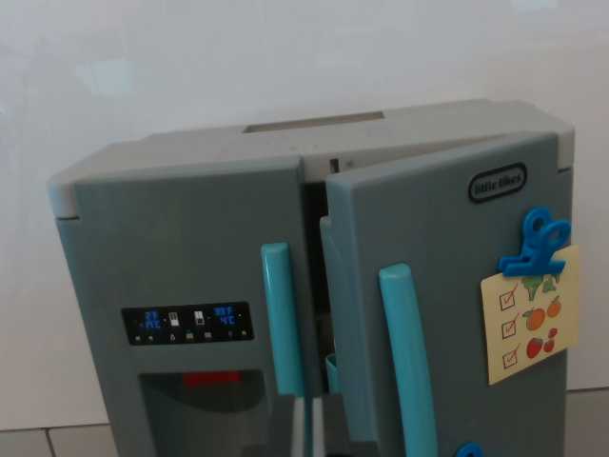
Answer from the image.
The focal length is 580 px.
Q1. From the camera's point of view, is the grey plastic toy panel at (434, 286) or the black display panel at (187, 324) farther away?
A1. The black display panel

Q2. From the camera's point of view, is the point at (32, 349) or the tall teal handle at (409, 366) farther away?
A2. The point at (32, 349)

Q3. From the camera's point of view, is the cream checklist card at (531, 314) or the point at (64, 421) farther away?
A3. The point at (64, 421)

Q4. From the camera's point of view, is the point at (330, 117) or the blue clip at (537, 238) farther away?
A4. The point at (330, 117)

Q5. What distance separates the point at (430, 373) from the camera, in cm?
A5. Roughly 36.6 cm

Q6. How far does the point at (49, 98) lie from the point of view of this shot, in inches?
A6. Roughly 25.2 in

